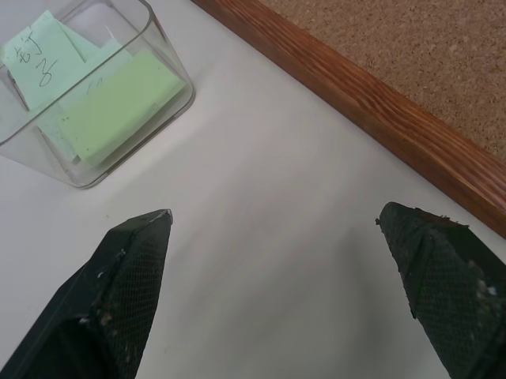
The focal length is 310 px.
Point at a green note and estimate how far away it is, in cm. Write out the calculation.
Position in the image: (41, 57)
Edge pixels: (13, 78), (69, 41)
Apparent size = sqrt((69 - 13)**2 + (78 - 41)**2) = 67 px
Actual size ~ 4.6 cm
Distance = focal length * actual size / apparent size = 310 * 4.6 / 67 = 21.3 cm
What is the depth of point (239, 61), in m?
0.19
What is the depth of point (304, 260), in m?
0.14
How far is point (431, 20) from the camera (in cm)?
15.7
